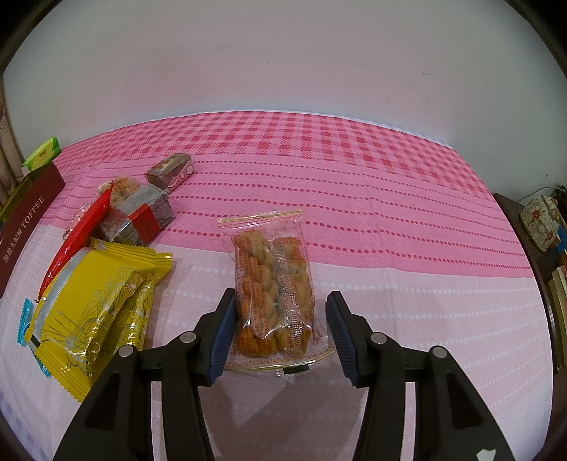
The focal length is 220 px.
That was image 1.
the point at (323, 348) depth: 96 mm.
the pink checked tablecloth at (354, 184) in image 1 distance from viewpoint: 198 mm.
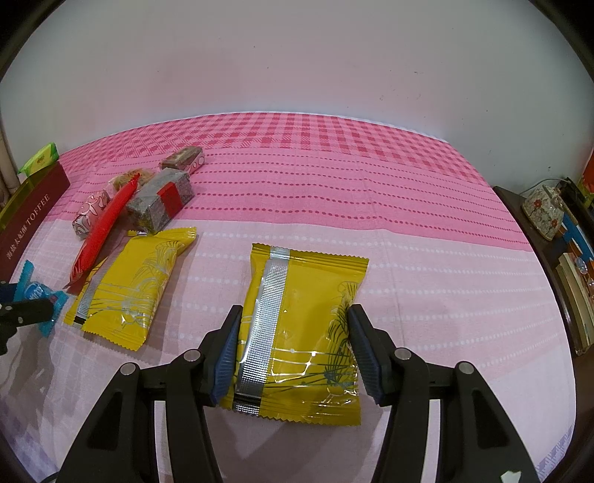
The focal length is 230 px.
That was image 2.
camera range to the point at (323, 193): 201 mm.
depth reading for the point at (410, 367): 64 mm.
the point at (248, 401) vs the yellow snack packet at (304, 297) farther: The yellow snack packet at (304, 297).
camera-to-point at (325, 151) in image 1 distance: 238 mm.
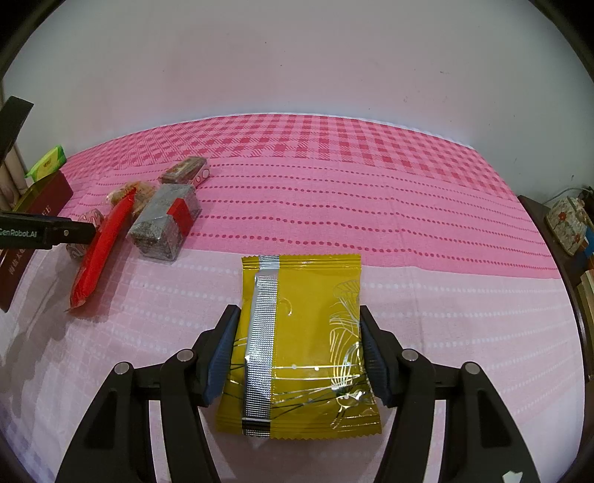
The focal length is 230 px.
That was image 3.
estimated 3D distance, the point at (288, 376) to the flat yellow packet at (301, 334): 20 mm.
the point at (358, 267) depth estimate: 124 mm.
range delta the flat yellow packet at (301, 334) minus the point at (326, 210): -80 mm.
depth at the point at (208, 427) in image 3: 84 mm.
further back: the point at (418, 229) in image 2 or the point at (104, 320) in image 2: The point at (418, 229) in image 2.
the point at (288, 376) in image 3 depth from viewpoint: 85 mm.
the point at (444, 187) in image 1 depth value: 214 mm.
